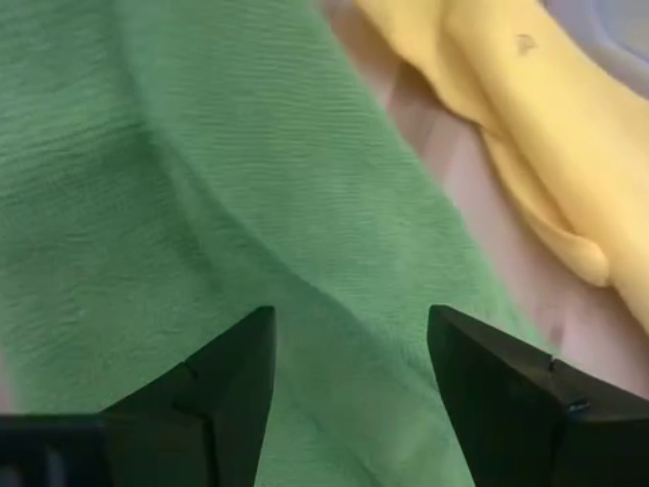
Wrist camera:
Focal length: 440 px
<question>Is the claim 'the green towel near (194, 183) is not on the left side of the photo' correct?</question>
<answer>No.</answer>
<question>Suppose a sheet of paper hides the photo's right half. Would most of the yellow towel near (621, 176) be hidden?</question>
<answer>Yes.</answer>
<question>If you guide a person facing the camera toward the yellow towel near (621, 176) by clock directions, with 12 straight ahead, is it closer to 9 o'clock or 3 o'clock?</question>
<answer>9 o'clock.</answer>
